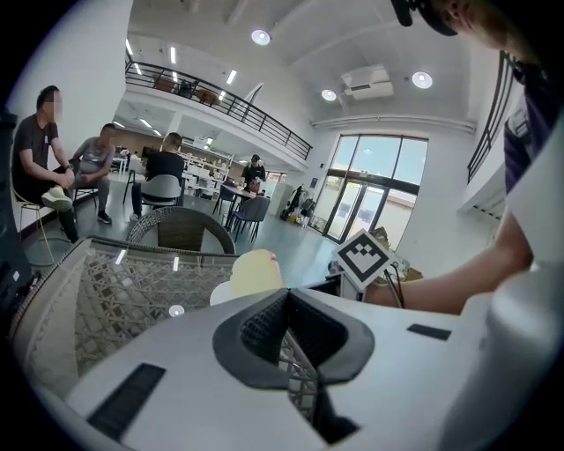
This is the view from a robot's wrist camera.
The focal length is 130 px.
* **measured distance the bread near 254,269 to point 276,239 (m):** 2.71
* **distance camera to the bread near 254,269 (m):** 0.24
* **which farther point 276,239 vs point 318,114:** point 318,114
